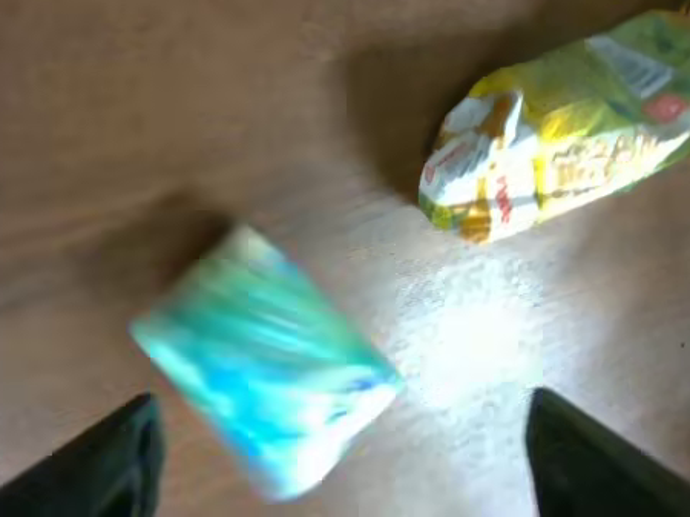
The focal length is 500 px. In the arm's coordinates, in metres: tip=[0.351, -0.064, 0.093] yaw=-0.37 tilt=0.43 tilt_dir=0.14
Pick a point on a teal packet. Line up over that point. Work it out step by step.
Teal packet: at (262, 361)
Going straight down, the gripper lands at: (267, 303)
Gap right in the image ≈ -0.003 m
Gap up in the image ≈ -0.015 m
Image right, in the arm's axes = (cos(yaw), sin(yaw)) = (cos(-0.37), sin(-0.37)) = (0.932, -0.362)
Image up, in the arm's axes = (-sin(yaw), cos(yaw)) = (0.362, 0.932)
Move = gap right * image right + gap up * image up = -0.003 * (0.932, -0.362) + (-0.015) * (0.362, 0.932) = (-0.008, -0.013) m
New position = tip + move = (0.351, -0.064) + (-0.008, -0.013) = (0.343, -0.077) m
Distance to move = sqrt((-0.008)^2 + (-0.013)^2) = 0.015 m
Lined up already (within 0.02 m)? 0.015 < 0.02, so yes
